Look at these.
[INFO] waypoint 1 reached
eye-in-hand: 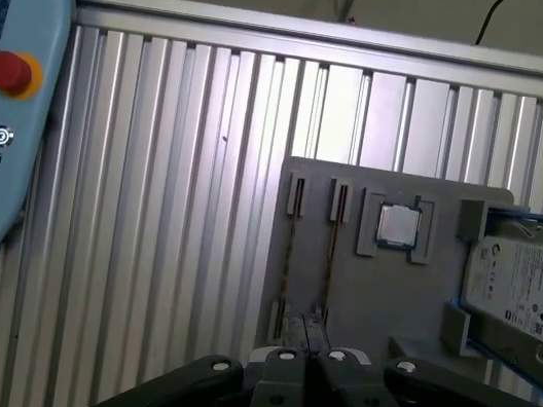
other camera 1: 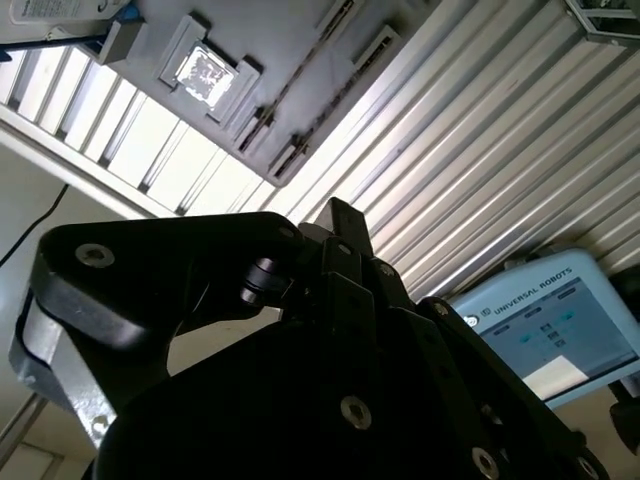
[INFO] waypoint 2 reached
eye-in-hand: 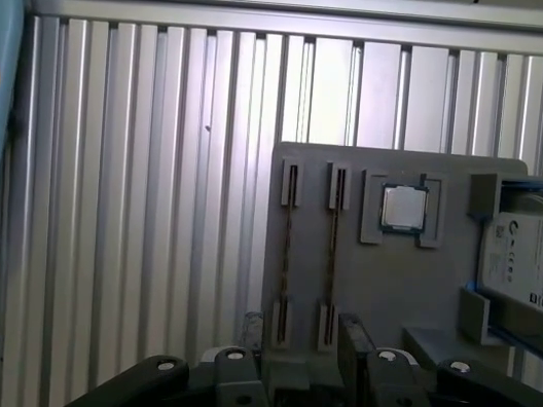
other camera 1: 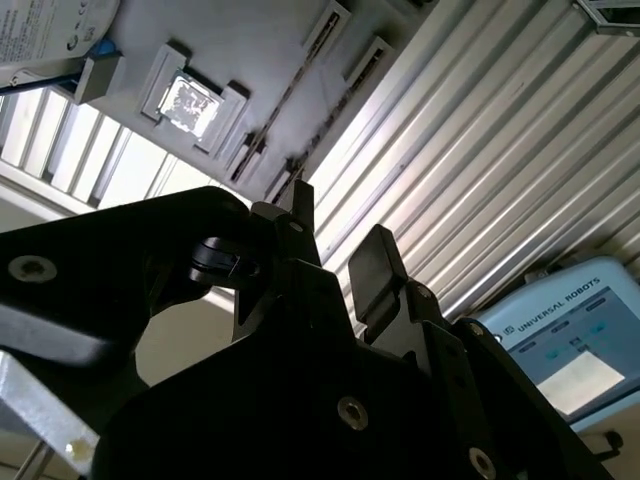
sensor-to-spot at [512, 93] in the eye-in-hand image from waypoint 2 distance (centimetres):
32.7
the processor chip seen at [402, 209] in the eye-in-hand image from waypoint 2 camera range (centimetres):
31.3
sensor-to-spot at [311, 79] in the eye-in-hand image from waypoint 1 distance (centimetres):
35.8
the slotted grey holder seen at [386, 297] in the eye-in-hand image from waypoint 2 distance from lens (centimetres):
32.8
